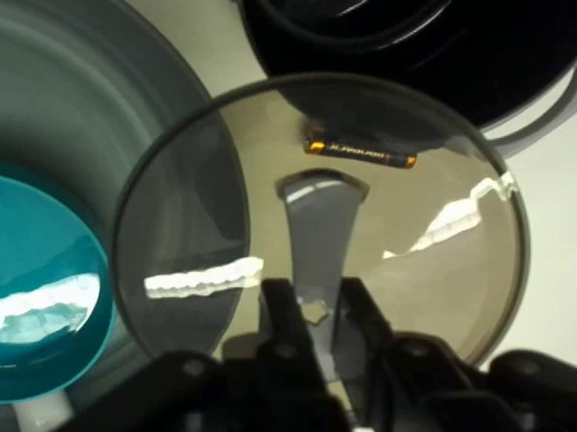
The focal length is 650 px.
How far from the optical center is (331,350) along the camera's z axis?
171 mm

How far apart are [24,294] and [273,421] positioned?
0.230 metres

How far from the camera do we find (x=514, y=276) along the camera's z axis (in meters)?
0.186

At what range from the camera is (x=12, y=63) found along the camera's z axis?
250 millimetres

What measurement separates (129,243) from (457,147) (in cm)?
8.7

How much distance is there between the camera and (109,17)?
22.8 centimetres

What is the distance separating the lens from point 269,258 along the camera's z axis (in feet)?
0.562

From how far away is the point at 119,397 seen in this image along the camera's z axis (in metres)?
0.108

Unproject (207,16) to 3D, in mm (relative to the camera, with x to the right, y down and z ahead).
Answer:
(-33, -80, 261)

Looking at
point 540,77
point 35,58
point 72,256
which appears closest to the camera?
point 540,77

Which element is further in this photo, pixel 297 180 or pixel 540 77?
pixel 540 77

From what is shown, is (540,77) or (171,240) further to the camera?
(540,77)

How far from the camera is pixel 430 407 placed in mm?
106

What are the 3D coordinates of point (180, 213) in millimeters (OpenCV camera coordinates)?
(-28, -1, 168)

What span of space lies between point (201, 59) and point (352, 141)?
0.415ft

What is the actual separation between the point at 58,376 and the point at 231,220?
0.173 meters

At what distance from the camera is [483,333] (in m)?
0.189

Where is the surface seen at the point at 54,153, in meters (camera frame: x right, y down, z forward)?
(-0.101, -0.027, 0.272)

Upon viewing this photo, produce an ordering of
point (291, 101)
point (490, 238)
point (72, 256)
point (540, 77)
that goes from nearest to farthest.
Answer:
point (291, 101) → point (490, 238) → point (540, 77) → point (72, 256)

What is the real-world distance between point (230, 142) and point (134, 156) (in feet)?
0.424

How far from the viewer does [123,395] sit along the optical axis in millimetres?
108

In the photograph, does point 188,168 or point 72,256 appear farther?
point 72,256

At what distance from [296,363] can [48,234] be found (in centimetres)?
19.5
